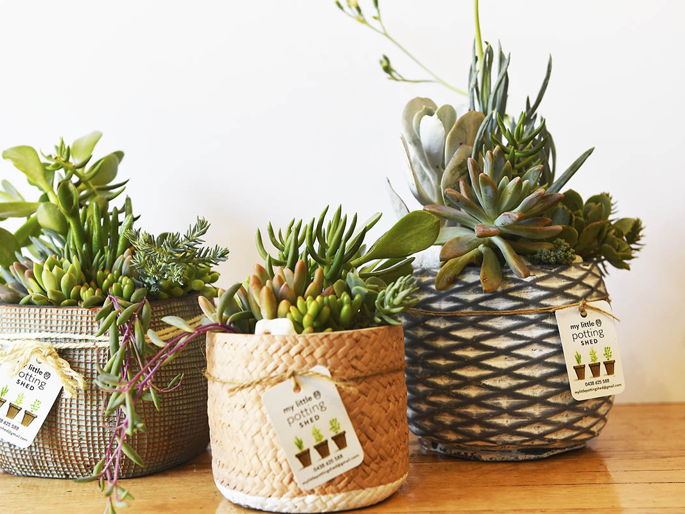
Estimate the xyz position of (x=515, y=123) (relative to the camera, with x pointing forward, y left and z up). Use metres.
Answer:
(0.89, -0.24, 0.18)

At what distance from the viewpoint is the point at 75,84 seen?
104 centimetres

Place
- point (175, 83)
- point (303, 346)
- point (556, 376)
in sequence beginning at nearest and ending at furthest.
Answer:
1. point (303, 346)
2. point (556, 376)
3. point (175, 83)

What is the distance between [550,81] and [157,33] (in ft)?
2.14

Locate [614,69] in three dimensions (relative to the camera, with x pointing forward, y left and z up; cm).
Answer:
(107, -45, 31)

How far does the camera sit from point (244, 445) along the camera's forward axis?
0.64m

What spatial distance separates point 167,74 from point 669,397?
3.23ft

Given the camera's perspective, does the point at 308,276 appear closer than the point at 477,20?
Yes

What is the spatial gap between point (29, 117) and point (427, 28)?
26.2 inches

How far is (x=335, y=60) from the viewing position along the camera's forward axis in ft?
3.48

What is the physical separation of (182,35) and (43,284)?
0.49m

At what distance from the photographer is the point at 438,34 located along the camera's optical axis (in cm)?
106

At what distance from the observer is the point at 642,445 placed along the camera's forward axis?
86cm

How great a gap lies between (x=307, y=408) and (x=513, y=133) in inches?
17.6

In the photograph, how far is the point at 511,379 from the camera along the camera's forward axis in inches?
29.6

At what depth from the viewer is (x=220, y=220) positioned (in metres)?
1.05

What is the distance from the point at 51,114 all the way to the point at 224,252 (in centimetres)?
47

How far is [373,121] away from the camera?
1.07 metres

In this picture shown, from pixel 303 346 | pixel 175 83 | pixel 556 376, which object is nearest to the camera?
pixel 303 346

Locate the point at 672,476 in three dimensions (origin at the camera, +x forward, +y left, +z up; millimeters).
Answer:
(734, -374, -249)

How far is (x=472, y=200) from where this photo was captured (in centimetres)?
76

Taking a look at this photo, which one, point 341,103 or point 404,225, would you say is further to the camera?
point 341,103

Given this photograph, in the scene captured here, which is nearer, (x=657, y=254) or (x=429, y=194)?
(x=429, y=194)
